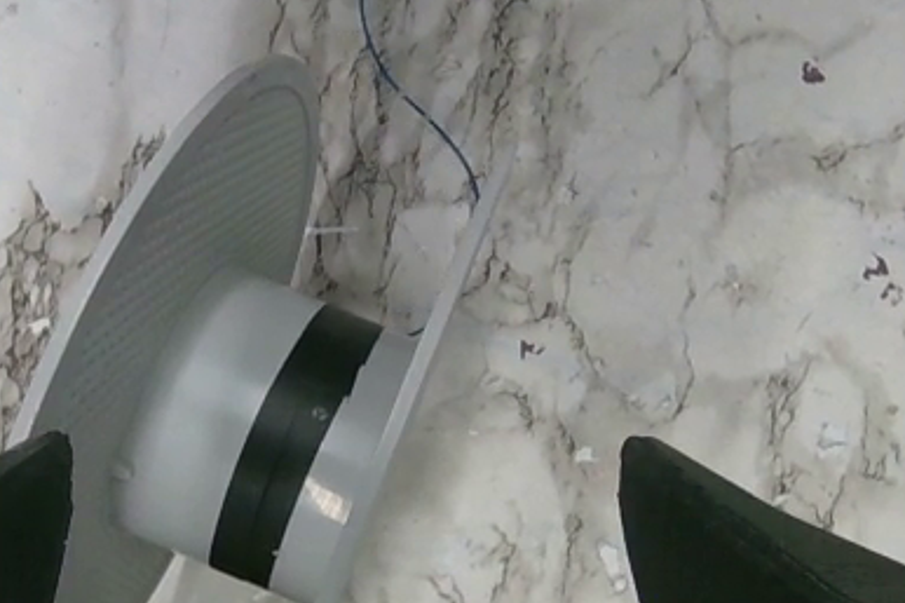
- Moving the white perforated spool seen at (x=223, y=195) which way, left or right, would make it less off-centre in the picture?
[1] left
[2] right
- [2]
- Which way should the gripper drift, right or left, to bump into the white perforated spool?
[1] right
[2] left
- [2]
